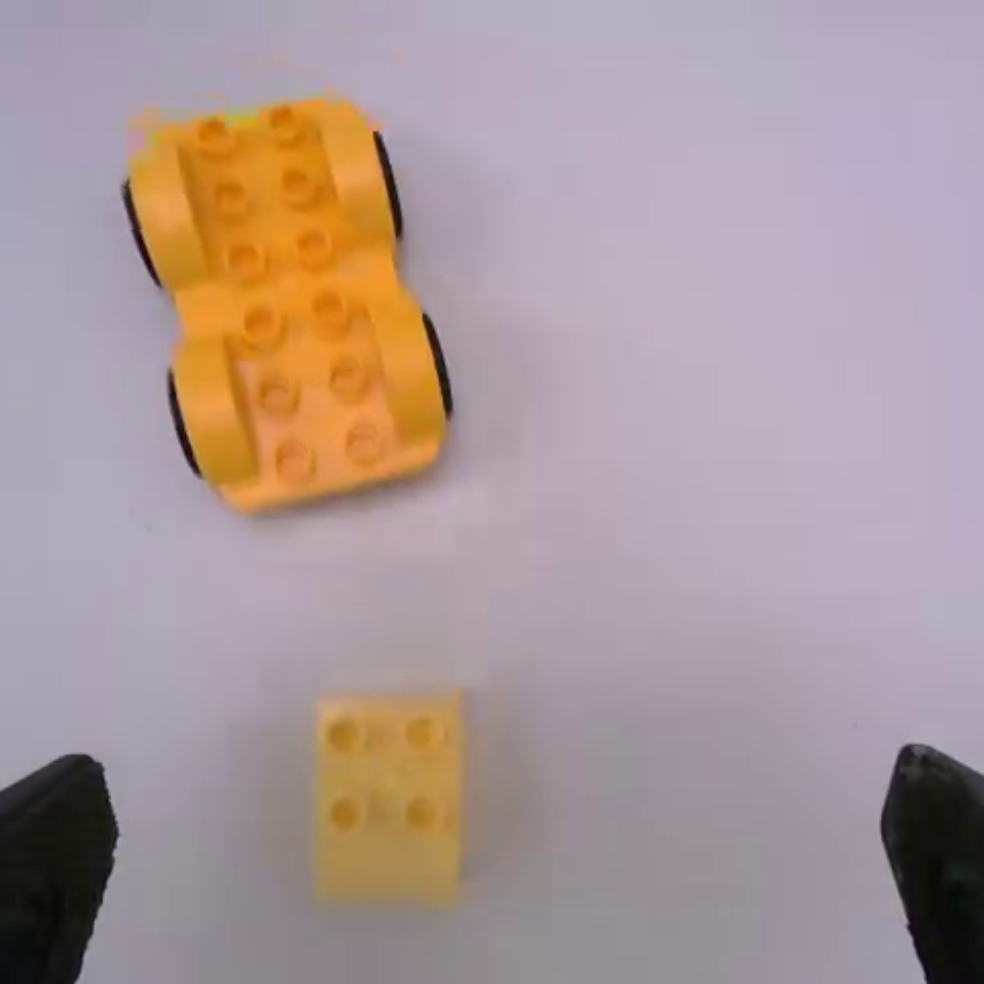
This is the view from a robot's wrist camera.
The small yellow block is approximately 3 cm in width.
The small yellow block lies at roughly 17 cm from the camera.
